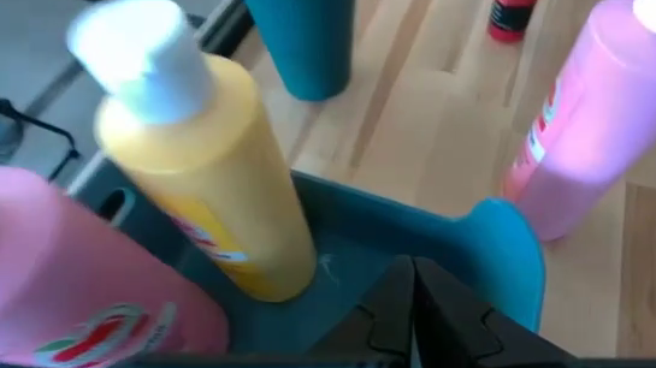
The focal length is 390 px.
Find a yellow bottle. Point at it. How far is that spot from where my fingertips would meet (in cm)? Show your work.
Where the fingertips would meet: at (414, 281), depth ~ 11.0 cm
Yellow bottle: at (184, 132), depth ~ 10.8 cm
Ahead = object depth - fingertip depth = 10.8 - 11.0 = -0.2 cm
Right of the fingertips ~ -6.4 cm
Down from the fingertips ~ -4.2 cm
Total distance = sqrt(ahead**2 + right**2 + down**2) = sqrt((-0.2)**2 + (-6.4)**2 + (-4.2)**2) = 7.7 cm
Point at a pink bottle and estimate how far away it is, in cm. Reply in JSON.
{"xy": [655, 49], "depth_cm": 12.7}
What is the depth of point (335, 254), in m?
0.24
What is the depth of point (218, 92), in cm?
11.5
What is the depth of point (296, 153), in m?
0.28
